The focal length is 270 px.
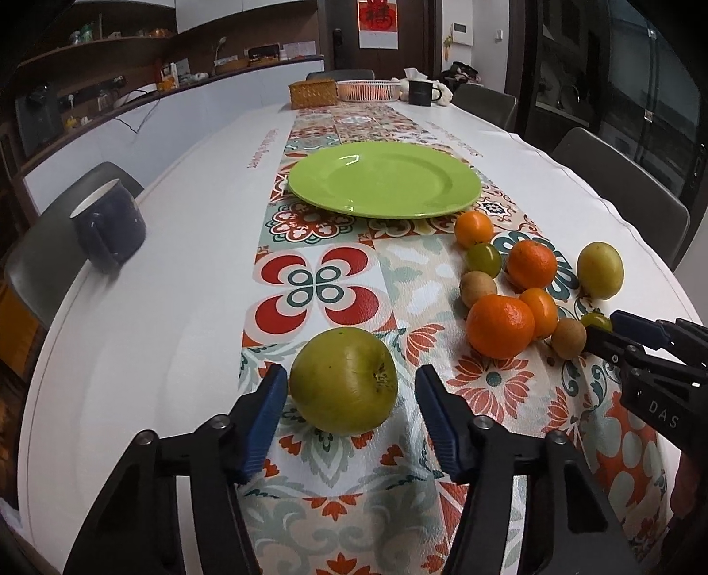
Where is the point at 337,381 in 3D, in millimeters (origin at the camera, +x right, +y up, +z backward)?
(-5, -31, -101)

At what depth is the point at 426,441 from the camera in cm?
12.2

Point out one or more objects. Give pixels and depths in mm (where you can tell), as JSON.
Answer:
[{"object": "wicker box", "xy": [312, 92], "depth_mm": 713}, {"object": "black mug", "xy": [421, 92], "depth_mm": 717}, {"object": "empty green plate", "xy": [384, 178], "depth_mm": 298}, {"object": "green apple", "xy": [344, 381], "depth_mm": 102}, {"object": "dark blue mug", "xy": [109, 228]}, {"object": "pink basket", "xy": [368, 90], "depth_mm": 755}]

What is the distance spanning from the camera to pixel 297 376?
108 millimetres

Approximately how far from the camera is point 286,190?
0.300 metres

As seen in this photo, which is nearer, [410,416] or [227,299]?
[410,416]

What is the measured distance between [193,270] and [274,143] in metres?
0.375

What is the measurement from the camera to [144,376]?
147mm

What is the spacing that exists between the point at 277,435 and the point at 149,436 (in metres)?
0.076

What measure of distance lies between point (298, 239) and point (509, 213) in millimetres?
233

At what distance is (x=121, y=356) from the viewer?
0.157 m

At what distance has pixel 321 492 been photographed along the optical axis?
107 millimetres

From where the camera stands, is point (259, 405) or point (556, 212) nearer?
point (259, 405)

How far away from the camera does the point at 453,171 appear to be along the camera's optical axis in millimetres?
293

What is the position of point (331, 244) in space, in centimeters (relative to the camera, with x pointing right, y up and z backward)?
(-1.6, 4.8, -22.5)

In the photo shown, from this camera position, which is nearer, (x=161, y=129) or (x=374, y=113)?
(x=374, y=113)

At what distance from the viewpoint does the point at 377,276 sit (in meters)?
0.199

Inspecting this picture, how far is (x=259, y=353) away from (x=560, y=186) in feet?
1.671
